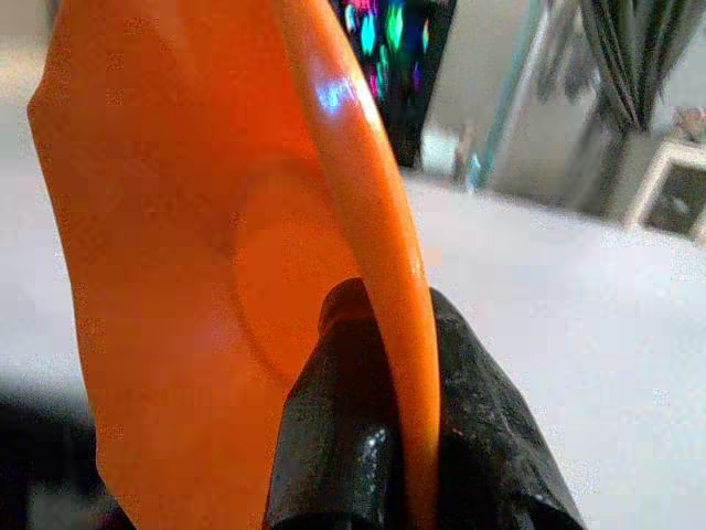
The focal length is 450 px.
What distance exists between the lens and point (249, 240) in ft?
0.486

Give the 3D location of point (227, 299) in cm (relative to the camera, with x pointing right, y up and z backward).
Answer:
(-4.2, -1.3, -15.7)

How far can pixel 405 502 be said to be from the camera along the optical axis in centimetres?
5.7

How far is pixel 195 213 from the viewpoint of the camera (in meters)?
0.150

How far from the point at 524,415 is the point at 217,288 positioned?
0.119m

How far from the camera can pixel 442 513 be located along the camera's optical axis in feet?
0.185

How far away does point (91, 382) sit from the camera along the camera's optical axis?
0.167 meters

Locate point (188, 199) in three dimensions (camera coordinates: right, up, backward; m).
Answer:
(-0.053, 0.020, -0.148)

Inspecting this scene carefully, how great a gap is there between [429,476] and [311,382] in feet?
0.063

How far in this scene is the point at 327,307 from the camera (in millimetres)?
83

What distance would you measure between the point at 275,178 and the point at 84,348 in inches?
3.97

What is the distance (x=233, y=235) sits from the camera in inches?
5.93

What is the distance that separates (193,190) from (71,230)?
0.053 metres

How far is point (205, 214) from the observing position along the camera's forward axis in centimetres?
15.0

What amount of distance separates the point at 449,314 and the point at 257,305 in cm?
9.2

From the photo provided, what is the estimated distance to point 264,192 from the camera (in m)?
0.139

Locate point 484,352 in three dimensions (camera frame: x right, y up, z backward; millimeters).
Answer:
(21, -14, -69)
